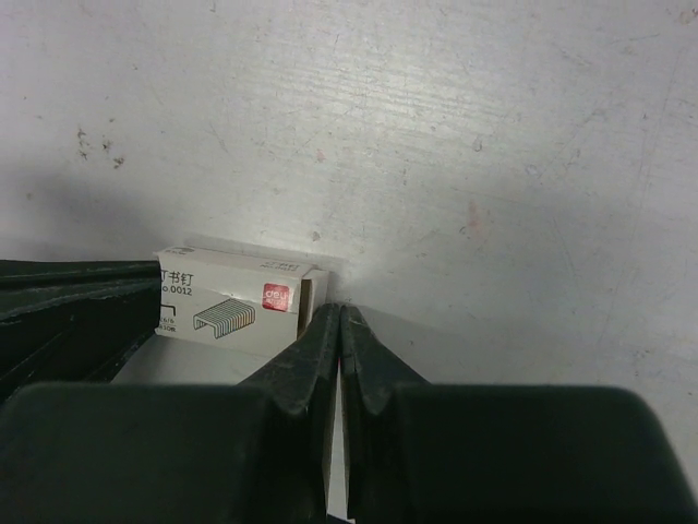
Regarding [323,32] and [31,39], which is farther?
[31,39]

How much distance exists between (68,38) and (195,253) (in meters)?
0.094

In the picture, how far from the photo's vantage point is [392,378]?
8.3 centimetres

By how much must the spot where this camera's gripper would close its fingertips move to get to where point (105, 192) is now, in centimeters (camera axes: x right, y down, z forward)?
(-9.0, -4.5, 1.5)

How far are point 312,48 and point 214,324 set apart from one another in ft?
0.316

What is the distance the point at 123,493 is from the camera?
29 millimetres

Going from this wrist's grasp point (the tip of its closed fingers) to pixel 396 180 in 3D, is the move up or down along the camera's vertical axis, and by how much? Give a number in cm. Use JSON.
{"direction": "up", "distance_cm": 4.4}

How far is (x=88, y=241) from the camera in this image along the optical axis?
17.0 centimetres

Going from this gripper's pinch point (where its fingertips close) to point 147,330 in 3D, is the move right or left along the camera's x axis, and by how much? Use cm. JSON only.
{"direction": "left", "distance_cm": 6.7}

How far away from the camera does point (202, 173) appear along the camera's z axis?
154 mm

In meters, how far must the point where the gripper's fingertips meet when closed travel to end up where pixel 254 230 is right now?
0.042

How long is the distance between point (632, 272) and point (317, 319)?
0.095m

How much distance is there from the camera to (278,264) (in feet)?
0.474

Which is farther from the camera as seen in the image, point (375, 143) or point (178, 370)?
point (178, 370)

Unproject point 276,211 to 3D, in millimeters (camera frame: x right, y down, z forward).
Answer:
(-25, -17, 150)

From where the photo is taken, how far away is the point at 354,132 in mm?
139

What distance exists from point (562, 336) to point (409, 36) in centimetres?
10.5

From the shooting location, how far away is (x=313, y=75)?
139 mm

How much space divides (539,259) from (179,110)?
5.18 inches

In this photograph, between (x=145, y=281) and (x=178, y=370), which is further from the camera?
(x=178, y=370)

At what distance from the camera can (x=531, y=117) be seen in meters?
0.126

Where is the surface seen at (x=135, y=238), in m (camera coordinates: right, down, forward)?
(-0.082, -0.008, 0.165)

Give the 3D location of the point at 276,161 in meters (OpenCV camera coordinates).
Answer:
(-0.024, -0.034, 0.147)

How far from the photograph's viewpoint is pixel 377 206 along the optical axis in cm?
14.1
